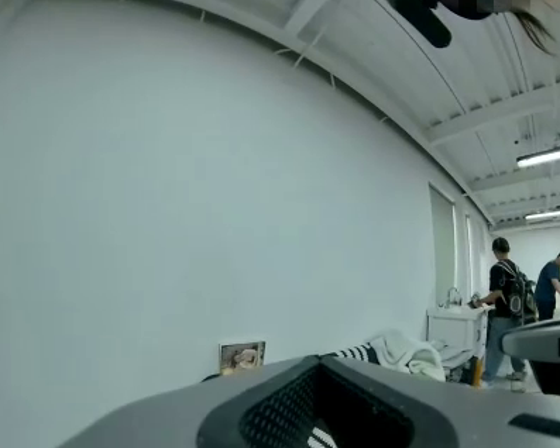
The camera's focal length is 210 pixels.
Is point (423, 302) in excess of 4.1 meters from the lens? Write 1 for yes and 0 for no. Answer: 0
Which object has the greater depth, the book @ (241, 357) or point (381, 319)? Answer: point (381, 319)
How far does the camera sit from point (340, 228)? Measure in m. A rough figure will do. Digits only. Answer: 1.3
